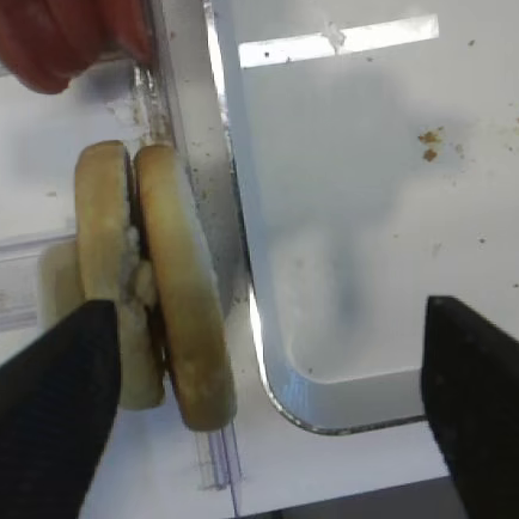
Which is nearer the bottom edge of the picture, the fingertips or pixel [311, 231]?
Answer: the fingertips
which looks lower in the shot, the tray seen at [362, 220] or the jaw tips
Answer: the jaw tips
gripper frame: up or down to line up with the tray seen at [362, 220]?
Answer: down
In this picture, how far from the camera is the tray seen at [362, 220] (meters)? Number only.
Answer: 0.245
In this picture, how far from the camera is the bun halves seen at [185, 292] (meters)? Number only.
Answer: 0.151
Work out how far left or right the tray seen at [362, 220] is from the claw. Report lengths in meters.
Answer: 0.040 to the right
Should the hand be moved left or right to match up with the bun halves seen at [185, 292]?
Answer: left
